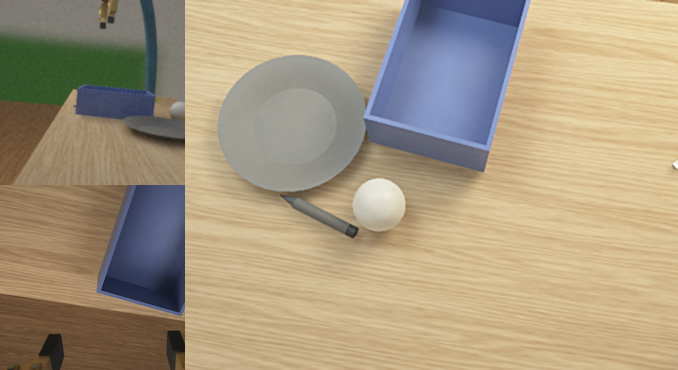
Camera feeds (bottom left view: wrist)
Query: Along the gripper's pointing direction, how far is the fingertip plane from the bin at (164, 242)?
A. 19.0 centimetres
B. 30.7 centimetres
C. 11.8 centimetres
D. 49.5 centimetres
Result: B
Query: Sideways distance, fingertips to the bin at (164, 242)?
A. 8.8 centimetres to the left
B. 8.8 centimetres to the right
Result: B
